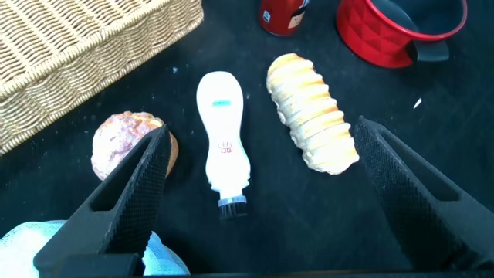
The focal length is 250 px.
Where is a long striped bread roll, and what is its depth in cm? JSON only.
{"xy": [309, 113], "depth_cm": 26.1}
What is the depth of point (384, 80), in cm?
33.6
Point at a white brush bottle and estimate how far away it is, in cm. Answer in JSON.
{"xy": [220, 96], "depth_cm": 25.3}
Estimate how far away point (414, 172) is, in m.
0.086
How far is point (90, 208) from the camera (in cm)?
7.3
